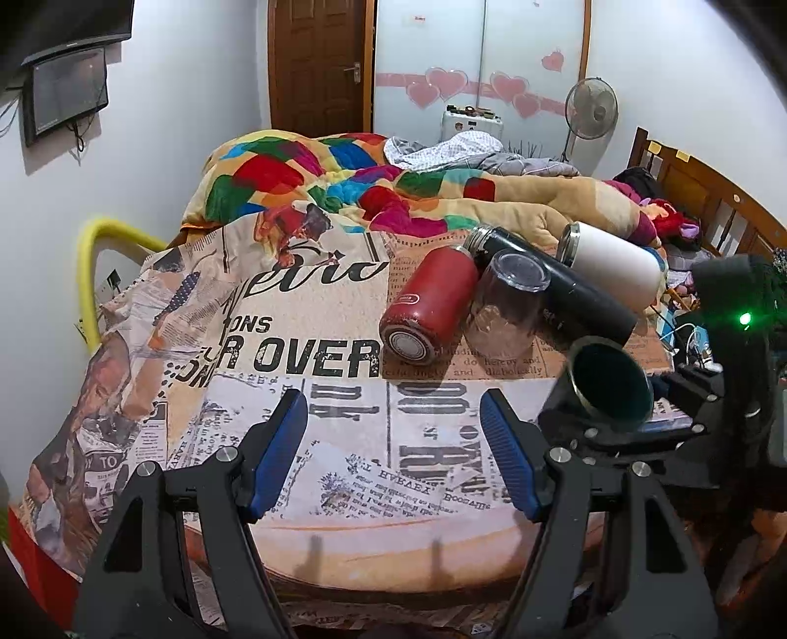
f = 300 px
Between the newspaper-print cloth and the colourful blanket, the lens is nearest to the newspaper-print cloth.
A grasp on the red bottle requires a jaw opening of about 6 centimetres.
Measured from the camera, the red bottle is 23 centimetres away.
